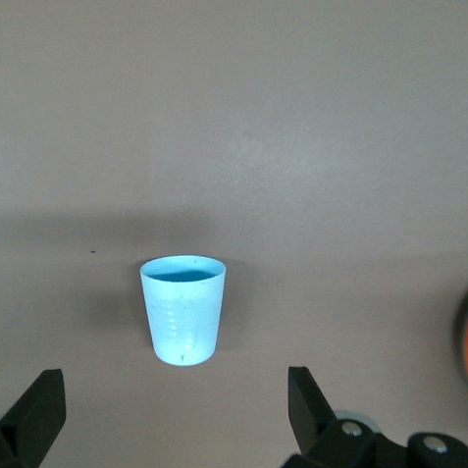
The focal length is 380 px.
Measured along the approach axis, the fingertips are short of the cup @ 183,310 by 13.5 centimetres.
